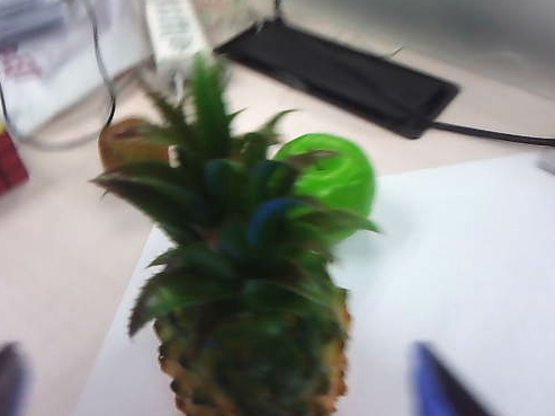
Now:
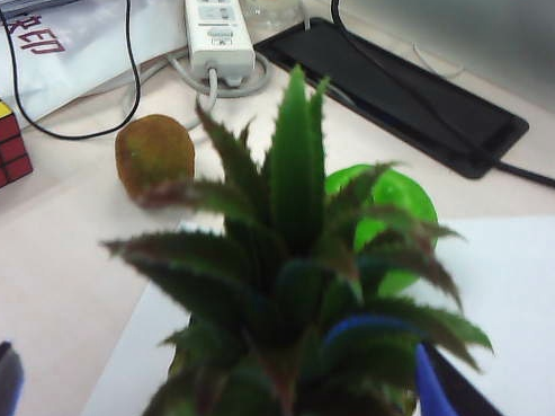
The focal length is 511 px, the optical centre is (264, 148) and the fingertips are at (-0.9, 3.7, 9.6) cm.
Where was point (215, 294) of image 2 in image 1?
[168, 203]
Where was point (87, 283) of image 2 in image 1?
[89, 260]
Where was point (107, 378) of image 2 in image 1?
[113, 333]
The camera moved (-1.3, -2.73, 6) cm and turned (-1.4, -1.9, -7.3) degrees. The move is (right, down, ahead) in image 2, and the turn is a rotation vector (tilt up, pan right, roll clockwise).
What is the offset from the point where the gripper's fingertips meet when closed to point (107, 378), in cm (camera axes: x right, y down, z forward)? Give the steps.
In image 1: (113, 333)
Lens distortion: small
Without the rotation = (113, 333) rotated by (1.4, 1.9, 7.3) degrees = (111, 298)
Shift in y = 298 − 378 = -80 px
Pixels from centre = 298 − 148 = 150 px
Depth = (focal length × move down − pixels from centre × move ahead) ÷ shift = (511 × (-2.73) − 150 × 6) ÷ (-80) = (-1395.03 − 900) ÷ (-80) = -2295.03 ÷ (-80) = 28.7 cm
Right of the camera ≈ -8.8 cm
Down from the camera ≈ 12.8 cm
From the fingertips = (right, down, depth) − fingertips = (-8.8, 12.8, 28.7) − (-0.9, 3.7, 9.6) = (-7.9, 9.1, 19.1) cm
Is that point where the fingertips would close? no
